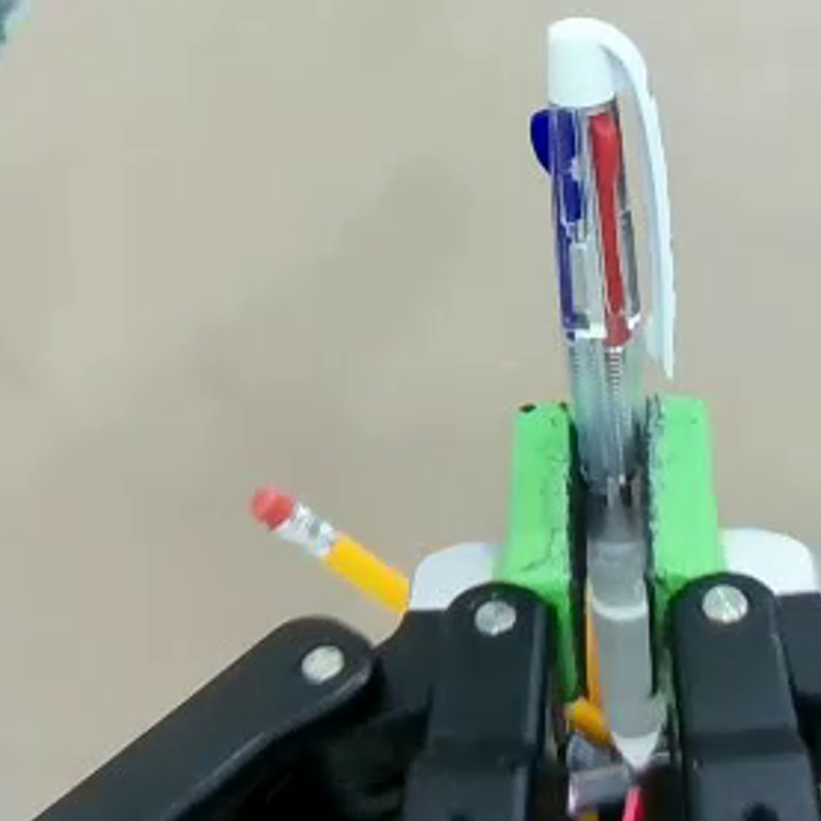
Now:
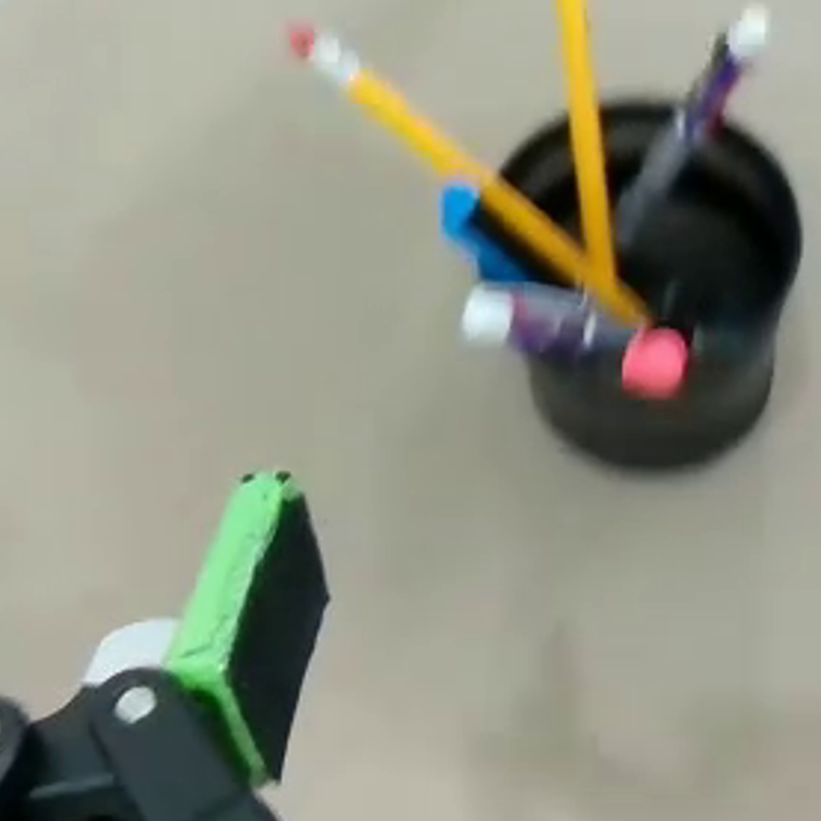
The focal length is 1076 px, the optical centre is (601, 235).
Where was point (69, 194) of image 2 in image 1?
[0, 424]
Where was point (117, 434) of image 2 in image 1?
[44, 716]
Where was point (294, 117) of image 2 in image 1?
[255, 379]
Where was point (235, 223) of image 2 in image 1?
[182, 498]
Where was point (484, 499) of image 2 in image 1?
out of view
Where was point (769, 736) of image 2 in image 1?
out of view
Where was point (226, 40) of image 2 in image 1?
[184, 266]
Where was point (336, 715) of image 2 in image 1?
out of view
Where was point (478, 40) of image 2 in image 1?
[468, 313]
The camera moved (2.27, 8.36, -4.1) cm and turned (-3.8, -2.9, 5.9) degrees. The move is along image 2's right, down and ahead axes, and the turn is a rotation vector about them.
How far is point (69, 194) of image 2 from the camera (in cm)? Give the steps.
Same point in image 1: (0, 424)
Lens distortion: too large to triangulate
Estimated depth ≈ 40.1 cm
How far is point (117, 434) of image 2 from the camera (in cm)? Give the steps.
Same point in image 1: (44, 716)
Lens distortion: too large to triangulate
Estimated depth ≈ 35.5 cm
